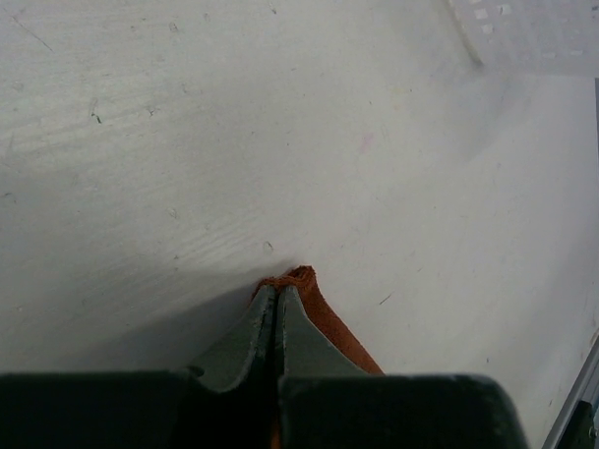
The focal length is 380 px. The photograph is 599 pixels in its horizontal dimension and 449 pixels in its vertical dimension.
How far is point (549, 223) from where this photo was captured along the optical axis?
351mm

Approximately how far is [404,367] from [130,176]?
18.0cm

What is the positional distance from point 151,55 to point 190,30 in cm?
1.7

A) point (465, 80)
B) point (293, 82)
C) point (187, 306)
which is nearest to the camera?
point (187, 306)

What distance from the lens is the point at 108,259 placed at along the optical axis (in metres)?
0.118

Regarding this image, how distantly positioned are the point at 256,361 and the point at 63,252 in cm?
7.0

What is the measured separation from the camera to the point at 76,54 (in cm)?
11.0

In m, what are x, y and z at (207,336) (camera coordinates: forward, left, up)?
(0.140, 0.034, -0.041)

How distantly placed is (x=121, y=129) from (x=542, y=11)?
0.662 feet

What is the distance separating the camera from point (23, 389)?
1.27 inches

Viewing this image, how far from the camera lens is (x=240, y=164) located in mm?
145

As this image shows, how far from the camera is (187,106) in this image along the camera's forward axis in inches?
5.17

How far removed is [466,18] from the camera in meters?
0.219

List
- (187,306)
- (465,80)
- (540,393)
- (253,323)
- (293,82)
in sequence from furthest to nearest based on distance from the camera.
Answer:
(540,393) → (465,80) → (293,82) → (187,306) → (253,323)

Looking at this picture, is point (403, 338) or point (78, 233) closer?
point (78, 233)

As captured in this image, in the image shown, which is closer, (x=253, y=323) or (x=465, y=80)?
(x=253, y=323)

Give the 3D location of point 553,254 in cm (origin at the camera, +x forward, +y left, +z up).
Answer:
(36.3, -24.4, -2.9)

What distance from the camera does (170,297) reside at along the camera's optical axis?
0.131m

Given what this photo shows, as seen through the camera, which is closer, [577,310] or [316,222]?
[316,222]

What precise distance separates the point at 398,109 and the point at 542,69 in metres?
0.091

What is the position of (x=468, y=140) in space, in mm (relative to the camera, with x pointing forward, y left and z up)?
(251, -111, 55)

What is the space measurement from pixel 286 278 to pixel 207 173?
53mm

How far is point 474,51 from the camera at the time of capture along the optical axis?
240 millimetres
